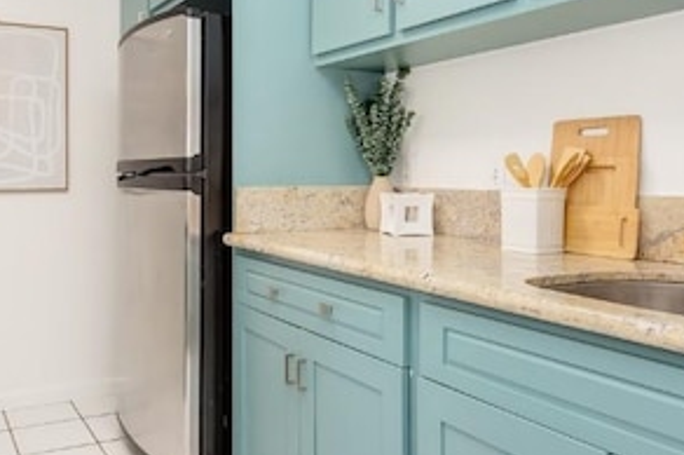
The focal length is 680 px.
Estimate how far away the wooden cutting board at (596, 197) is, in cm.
172.7
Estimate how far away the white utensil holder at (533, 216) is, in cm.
176.1
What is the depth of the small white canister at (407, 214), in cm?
218.6
